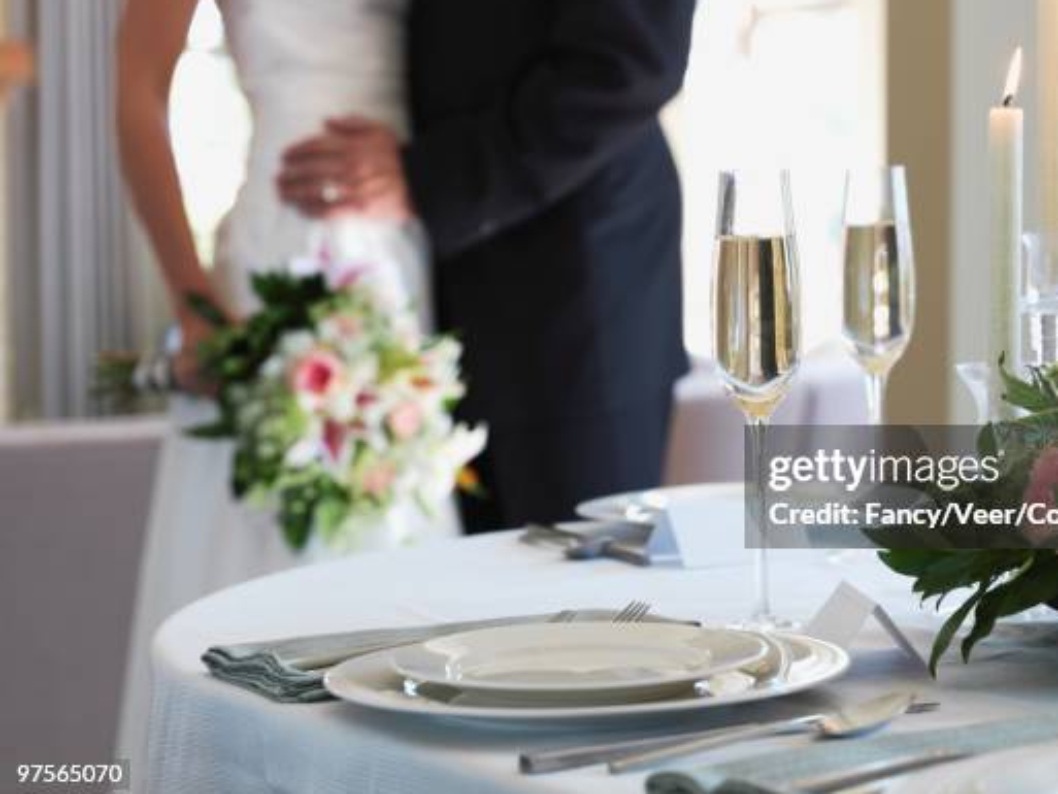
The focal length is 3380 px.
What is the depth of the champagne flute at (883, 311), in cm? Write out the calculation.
Edges: (878, 166), (878, 424)
Real size ≈ 18.2 cm
Size in pixels = 424 - 166 = 258 px
Distance = focal length × real size / size in pixels = 3380 × 18.2 / 258 = 238.4 cm
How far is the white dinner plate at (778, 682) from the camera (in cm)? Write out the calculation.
Edges: (333, 695), (845, 672)
Real size ≈ 27.5 cm
Size in pixels = √((845 - 333)² + (695 - 672)²) = 513 px
Distance = focal length × real size / size in pixels = 3380 × 27.5 / 513 = 181.2 cm
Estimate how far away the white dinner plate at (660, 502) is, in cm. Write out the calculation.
Edges: (578, 515), (744, 490)
Real size ≈ 12.6 cm
Size in pixels = √((744 - 578)² + (515 - 490)²) = 168 px
Distance = focal length × real size / size in pixels = 3380 × 12.6 / 168 = 253.5 cm
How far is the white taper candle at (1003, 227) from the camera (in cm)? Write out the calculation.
Edges: (1009, 59), (1009, 368)
Real size ≈ 20.0 cm
Size in pixels = 368 - 59 = 309 px
Distance = focal length × real size / size in pixels = 3380 × 20.0 / 309 = 218.8 cm
